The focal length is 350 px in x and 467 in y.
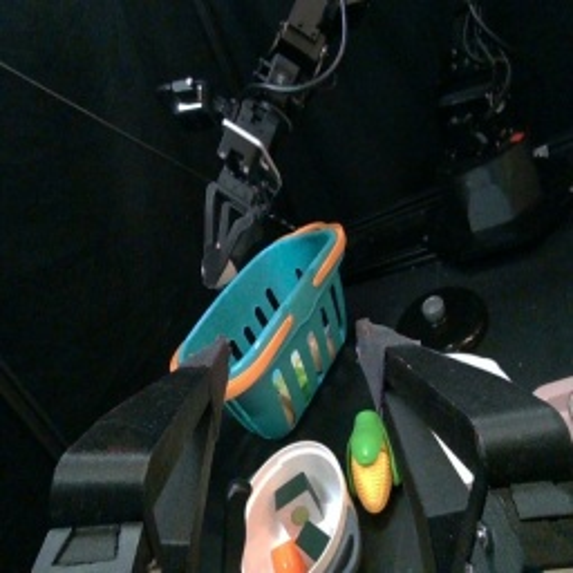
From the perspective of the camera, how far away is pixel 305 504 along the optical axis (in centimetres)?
35.0
